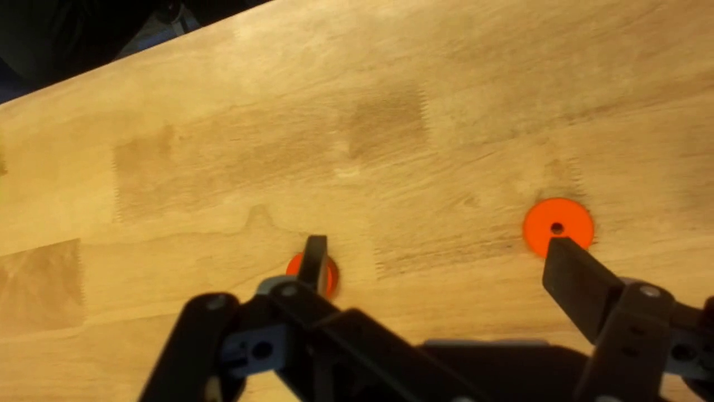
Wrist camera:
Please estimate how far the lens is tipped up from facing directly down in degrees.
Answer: 18 deg.
